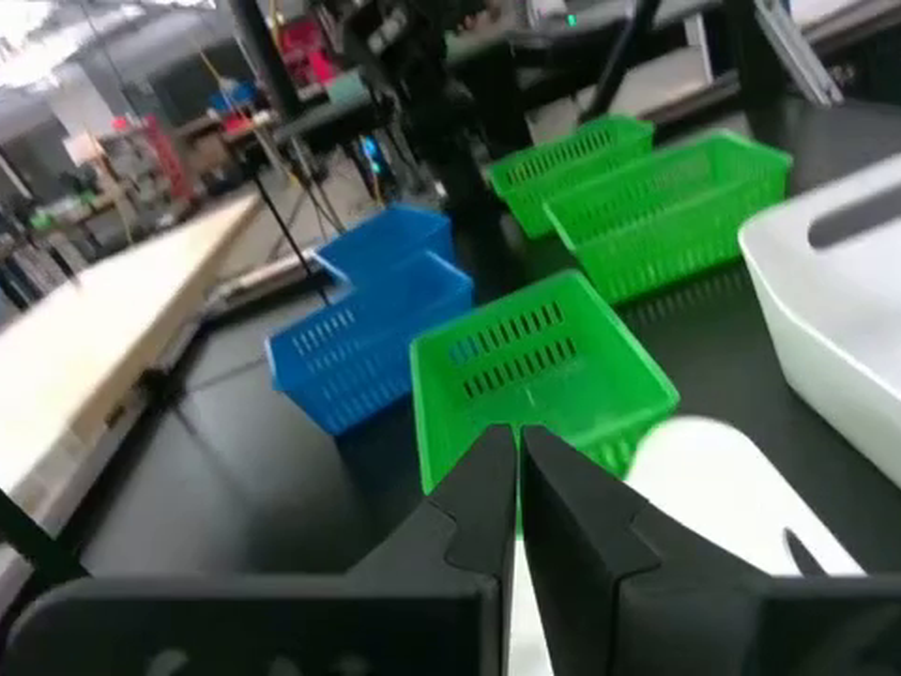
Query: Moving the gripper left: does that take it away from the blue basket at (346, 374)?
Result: No.
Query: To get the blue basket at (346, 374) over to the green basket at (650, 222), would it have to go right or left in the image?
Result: Right.
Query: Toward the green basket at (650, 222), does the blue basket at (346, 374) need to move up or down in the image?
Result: Up.
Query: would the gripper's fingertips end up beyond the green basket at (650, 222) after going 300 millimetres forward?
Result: No.
